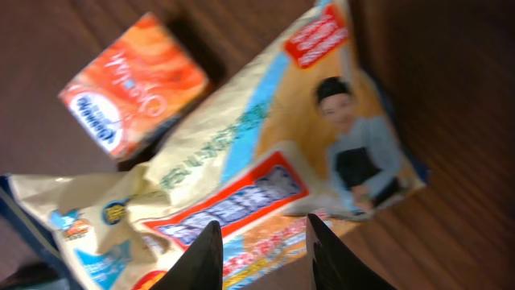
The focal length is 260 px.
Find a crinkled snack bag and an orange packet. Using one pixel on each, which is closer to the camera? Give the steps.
Crinkled snack bag: at (283, 151), depth ≈ 11.9 cm
Orange packet: at (125, 97), depth ≈ 14.1 cm
Comparison: 11.9 < 14.1
Closer: crinkled snack bag
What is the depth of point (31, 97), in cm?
17.3
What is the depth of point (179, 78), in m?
0.14
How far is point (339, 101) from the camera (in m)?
0.12
